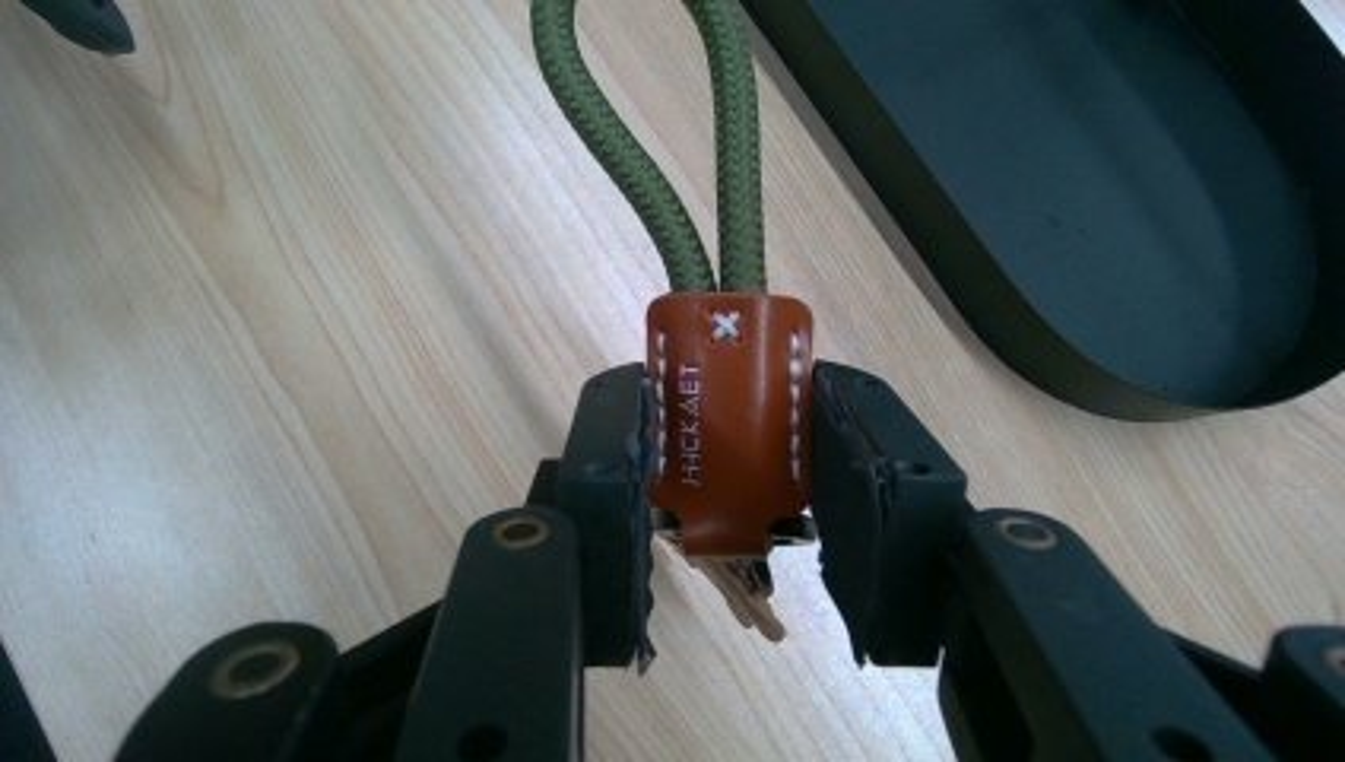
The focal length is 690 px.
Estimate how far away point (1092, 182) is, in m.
0.245
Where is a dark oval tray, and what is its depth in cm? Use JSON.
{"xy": [1095, 141], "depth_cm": 24.9}
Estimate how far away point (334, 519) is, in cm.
19.5
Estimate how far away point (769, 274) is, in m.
0.225
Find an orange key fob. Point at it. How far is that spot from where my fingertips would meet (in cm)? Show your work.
Where the fingertips would meet: at (725, 420), depth ≈ 11.2 cm
Orange key fob: at (731, 341), depth ≈ 9.5 cm
Forward = object depth − fingertip depth = 9.5 − 11.2 = -1.7 cm
Right of the fingertips ≈ -0.1 cm
Down from the fingertips ≈ -1.2 cm
Total distance = √(forward² + right² + down²) = √((-1.7)² + (-0.1)² + (-1.2)²) = 2.1 cm
